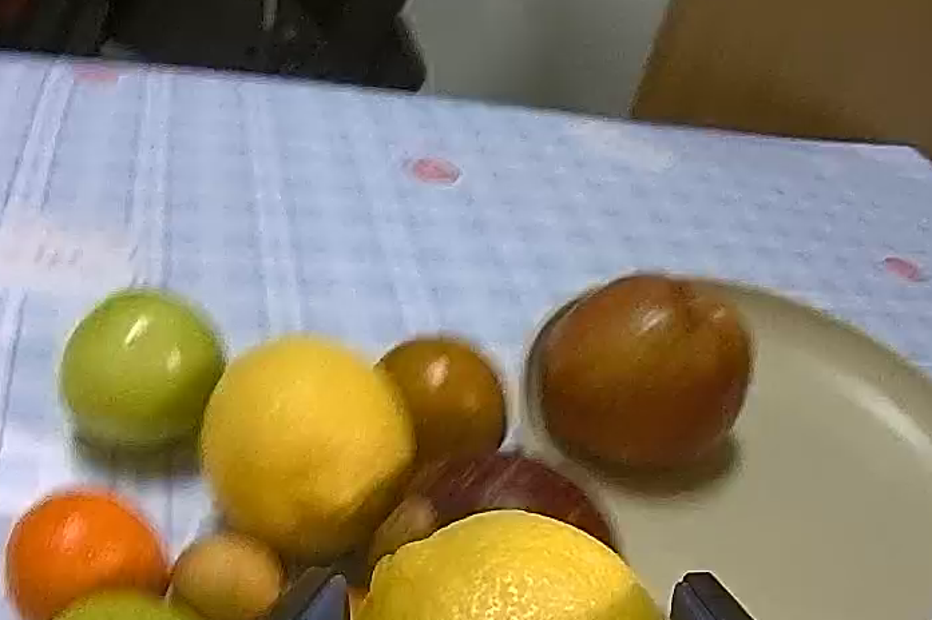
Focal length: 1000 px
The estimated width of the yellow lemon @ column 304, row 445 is 53 mm.
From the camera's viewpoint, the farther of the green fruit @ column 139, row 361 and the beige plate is the beige plate.
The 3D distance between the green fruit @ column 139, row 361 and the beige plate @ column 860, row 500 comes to 247 mm.
